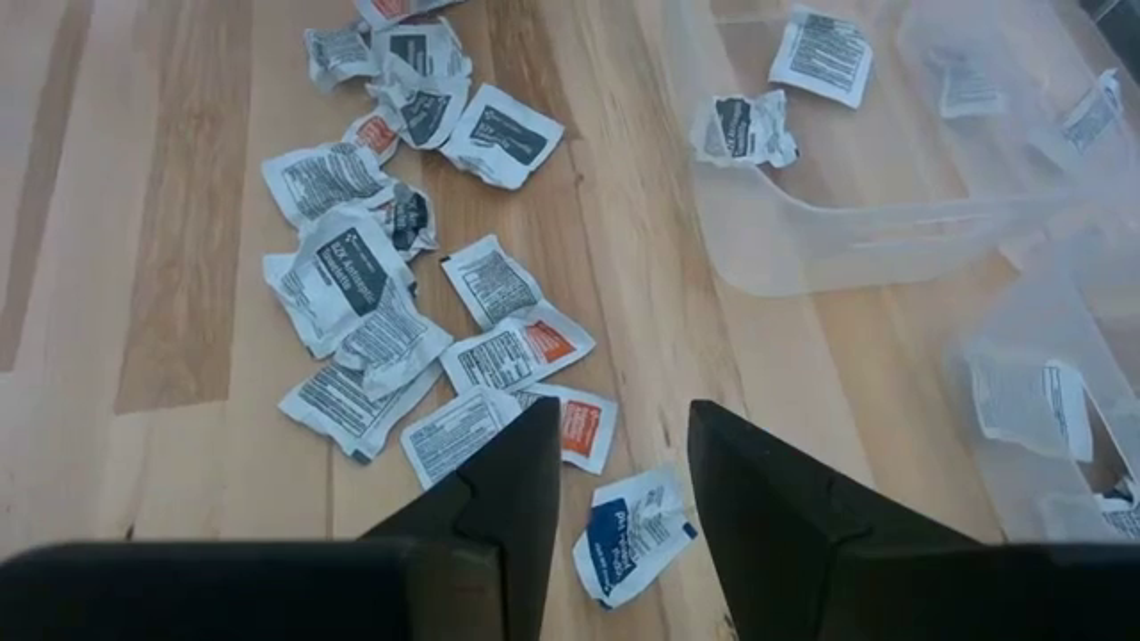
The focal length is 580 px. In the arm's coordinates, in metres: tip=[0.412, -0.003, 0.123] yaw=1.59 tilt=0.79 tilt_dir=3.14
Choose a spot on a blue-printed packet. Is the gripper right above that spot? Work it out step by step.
Blue-printed packet: at (633, 533)
Where the gripper would land: (588, 507)
Error right in the picture ≈ 0.017 m
Error up in the picture ≈ -0.009 m
Picture right, in the arm's axes = (cos(yaw), sin(yaw)) = (cos(1.59), sin(1.59)) = (-0.019, 1.000)
Picture up, in the arm's axes = (-sin(yaw), cos(yaw)) = (-1.000, -0.019)
Move = error right × picture right + error up × picture up = 0.017 × (-0.019, 1.000) + (-0.009) × (-1.000, -0.019) = (0.009, 0.017) m
Goal = tip + move = (0.412, -0.003) + (0.009, 0.017) = (0.421, 0.014) m
Distance to move = √(0.009² + 0.017²) = 0.019 m
Lined up (within 0.02 m)? 0.019 < 0.02, so yes
